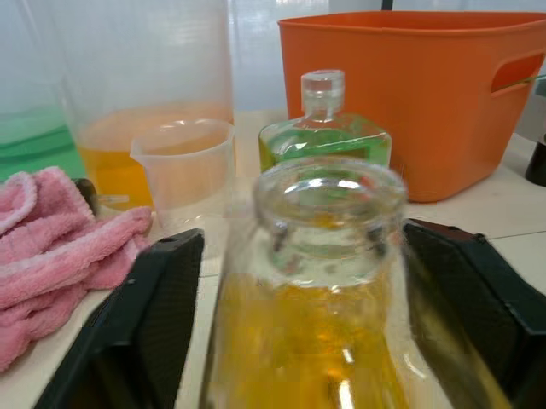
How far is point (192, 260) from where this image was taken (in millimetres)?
89

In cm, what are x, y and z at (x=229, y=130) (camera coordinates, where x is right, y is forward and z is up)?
(-3.0, 23.8, 5.2)

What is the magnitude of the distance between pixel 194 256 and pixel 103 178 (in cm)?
23.9

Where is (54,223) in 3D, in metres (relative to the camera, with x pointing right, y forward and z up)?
(-0.154, 0.237, -0.013)

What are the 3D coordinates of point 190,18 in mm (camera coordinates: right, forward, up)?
(-65, 269, 151)

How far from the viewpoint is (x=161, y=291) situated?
0.066m

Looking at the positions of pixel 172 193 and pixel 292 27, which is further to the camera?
pixel 292 27

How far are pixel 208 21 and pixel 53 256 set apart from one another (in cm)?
21.7

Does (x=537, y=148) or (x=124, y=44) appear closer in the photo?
(x=124, y=44)

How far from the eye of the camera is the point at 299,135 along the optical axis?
0.763ft

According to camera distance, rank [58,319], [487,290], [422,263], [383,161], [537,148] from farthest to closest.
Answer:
1. [537,148]
2. [383,161]
3. [58,319]
4. [422,263]
5. [487,290]

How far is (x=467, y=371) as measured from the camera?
0.228ft

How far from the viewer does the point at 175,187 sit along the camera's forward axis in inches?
8.43

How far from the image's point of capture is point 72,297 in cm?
20.7

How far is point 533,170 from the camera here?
32.2cm

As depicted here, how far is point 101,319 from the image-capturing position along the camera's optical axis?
6.1 centimetres

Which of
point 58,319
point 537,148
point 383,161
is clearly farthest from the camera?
point 537,148

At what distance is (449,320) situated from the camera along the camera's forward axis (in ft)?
0.243

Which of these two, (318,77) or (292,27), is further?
(292,27)

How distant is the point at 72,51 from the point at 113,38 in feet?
0.111

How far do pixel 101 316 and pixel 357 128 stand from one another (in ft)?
0.690

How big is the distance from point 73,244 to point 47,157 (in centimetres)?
16.2

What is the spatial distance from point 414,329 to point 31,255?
22.9 cm
